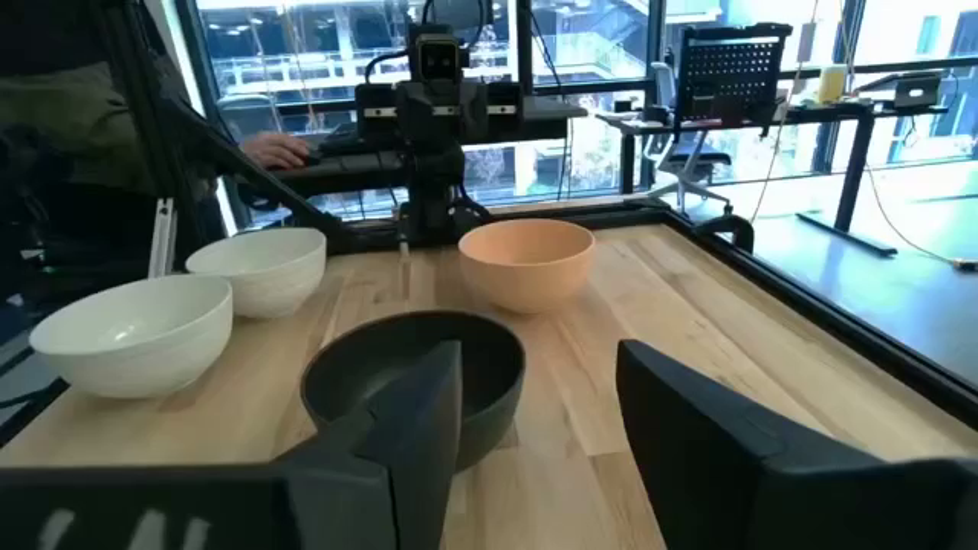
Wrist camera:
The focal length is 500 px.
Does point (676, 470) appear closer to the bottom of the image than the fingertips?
Yes.
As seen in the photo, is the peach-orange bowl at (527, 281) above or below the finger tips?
Above.
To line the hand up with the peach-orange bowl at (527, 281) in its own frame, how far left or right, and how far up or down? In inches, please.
Right: 0.8 in, down: 5.0 in.
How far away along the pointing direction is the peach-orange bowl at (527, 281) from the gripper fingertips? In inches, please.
14.7 in.
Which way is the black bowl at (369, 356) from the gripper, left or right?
Left.
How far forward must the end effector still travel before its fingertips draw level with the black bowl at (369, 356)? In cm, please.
25.3 cm.
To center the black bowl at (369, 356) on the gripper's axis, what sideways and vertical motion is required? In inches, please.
Left: 4.5 in, down: 5.7 in.
